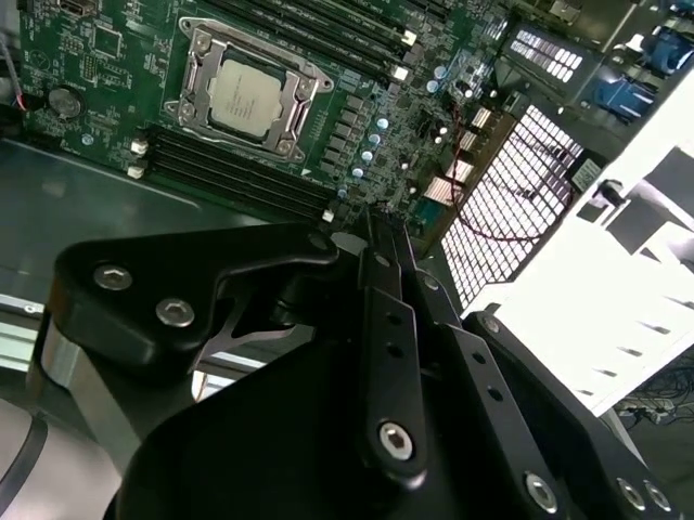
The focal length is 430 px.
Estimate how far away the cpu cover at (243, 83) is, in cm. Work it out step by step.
Physical span ≈ 7.5 cm
Edge pixels: (218, 142), (262, 40)
Span in pixels = √((262 − 218)² + (142 − 40)²) = 111 px
Distance = focal length × physical span ÷ span in pixels = 430 × 7.5 ÷ 111 = 29.1 cm
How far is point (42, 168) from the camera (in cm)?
29.6
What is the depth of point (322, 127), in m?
0.305
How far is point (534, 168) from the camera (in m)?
0.238
